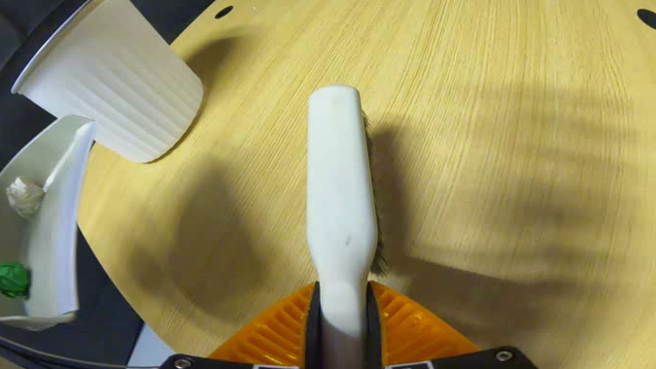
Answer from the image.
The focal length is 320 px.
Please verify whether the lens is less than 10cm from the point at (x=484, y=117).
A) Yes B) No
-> B
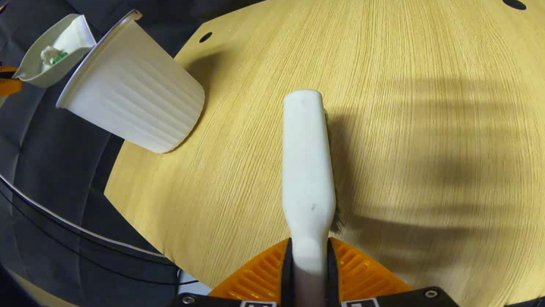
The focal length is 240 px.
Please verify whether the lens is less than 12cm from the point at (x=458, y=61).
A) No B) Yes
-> A
